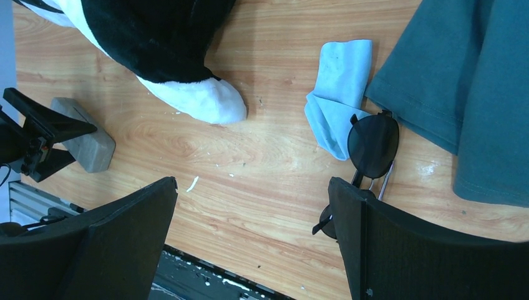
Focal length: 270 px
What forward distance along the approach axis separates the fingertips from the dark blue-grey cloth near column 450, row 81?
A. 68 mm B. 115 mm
B
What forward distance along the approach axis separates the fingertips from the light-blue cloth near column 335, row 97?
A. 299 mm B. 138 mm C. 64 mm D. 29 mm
B
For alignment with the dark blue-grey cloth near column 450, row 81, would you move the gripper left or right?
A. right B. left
A
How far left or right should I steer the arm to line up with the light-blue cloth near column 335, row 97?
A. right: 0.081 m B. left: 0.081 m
A
